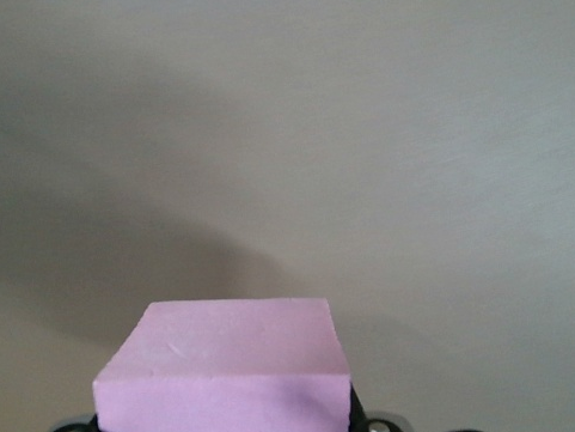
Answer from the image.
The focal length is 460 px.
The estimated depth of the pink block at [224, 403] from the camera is 10.9cm.
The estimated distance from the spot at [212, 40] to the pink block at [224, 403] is 16.0cm.
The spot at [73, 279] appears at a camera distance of 23.0cm.
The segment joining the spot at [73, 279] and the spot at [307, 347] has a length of 15.7cm.
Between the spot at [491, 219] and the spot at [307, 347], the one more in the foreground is the spot at [307, 347].
